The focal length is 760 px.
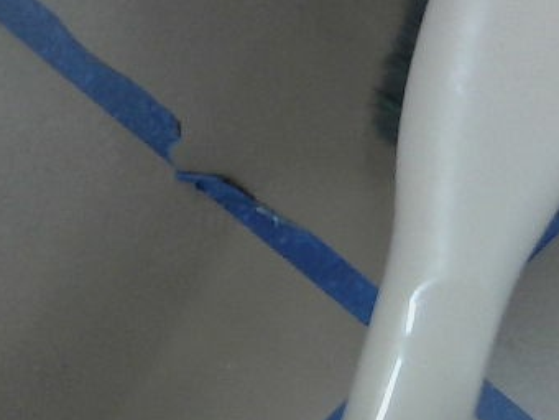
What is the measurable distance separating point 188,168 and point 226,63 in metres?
0.027

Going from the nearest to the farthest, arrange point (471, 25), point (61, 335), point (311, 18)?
point (471, 25), point (311, 18), point (61, 335)

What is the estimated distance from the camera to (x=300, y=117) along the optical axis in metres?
0.187

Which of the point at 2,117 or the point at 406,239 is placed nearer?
the point at 406,239

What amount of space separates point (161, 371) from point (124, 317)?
0.018 meters

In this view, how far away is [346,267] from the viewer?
0.196 meters

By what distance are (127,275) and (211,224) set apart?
0.085 feet

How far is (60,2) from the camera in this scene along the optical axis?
181mm

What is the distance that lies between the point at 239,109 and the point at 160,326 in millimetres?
61

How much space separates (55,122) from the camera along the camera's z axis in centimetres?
18.8

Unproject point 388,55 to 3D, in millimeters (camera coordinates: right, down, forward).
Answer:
(26, -37, 183)

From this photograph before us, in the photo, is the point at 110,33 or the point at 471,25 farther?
the point at 110,33

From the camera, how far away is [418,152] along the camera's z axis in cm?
14.0

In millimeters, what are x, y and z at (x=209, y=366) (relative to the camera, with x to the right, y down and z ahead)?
(-19, 42, 203)

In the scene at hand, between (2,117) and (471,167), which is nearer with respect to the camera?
(471,167)

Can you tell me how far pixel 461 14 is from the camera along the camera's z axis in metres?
0.133

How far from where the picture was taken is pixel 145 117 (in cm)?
18.7

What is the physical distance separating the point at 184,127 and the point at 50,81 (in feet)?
0.110

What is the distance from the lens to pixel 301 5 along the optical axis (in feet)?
0.592

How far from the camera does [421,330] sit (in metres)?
0.136

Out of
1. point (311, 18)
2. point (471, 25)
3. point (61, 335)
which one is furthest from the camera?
point (61, 335)

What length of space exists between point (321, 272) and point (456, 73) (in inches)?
3.02

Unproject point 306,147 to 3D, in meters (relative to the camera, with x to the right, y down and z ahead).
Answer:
(0.007, -0.015, 0.189)
